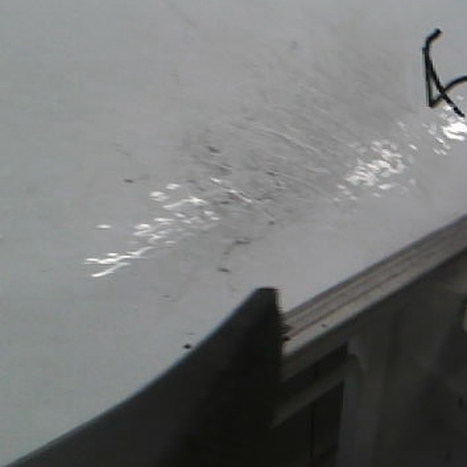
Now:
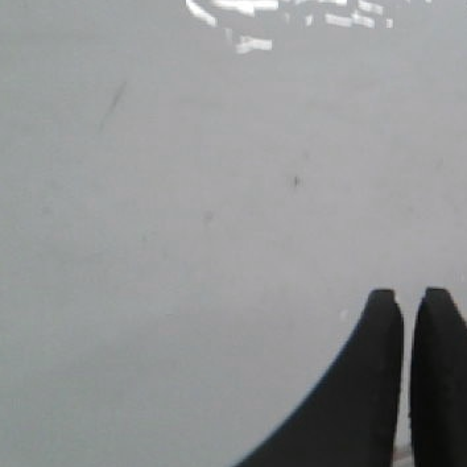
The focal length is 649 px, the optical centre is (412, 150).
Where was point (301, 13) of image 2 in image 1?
out of view
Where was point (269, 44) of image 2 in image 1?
out of view
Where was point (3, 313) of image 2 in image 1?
out of view
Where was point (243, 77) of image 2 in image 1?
out of view
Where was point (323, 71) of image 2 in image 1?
out of view
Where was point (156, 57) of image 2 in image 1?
out of view
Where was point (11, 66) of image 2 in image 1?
out of view
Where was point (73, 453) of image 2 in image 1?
out of view
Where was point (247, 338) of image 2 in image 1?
out of view
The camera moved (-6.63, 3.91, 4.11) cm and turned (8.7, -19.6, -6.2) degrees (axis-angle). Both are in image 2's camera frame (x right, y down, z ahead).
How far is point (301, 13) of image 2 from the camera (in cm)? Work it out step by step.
Same point in image 1: out of view, so can't triangulate
Estimated depth ≈ 24.3 cm
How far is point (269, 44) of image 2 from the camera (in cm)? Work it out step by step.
Same point in image 1: out of view, so can't triangulate
Estimated depth ≈ 23.6 cm
